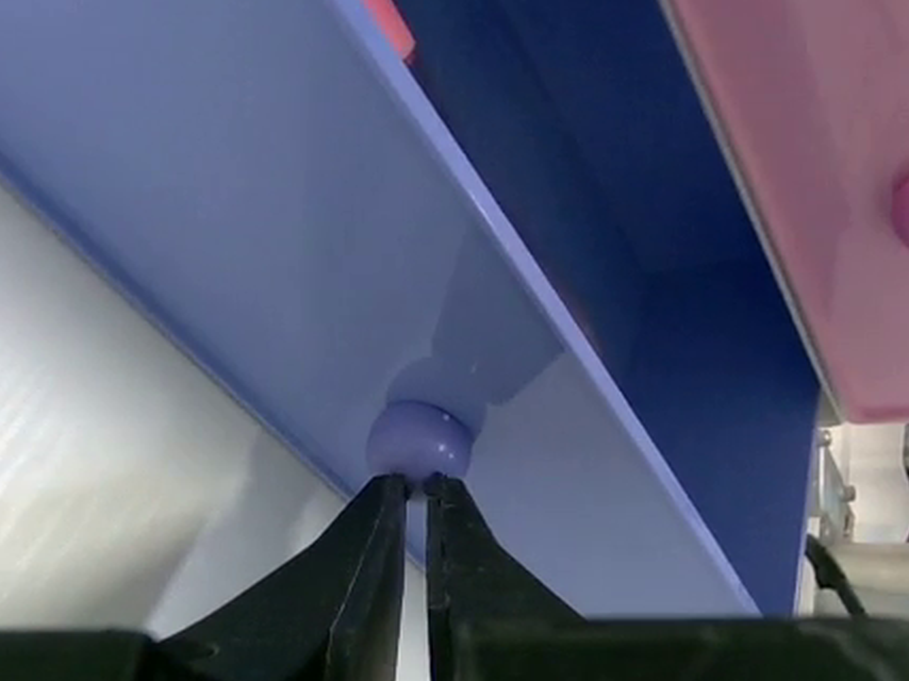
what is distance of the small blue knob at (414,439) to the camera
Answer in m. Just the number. 0.14
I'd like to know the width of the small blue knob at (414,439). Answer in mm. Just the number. 17
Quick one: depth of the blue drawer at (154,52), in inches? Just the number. 4
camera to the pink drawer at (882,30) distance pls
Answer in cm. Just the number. 16
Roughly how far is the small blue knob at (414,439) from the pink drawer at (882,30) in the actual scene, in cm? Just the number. 12
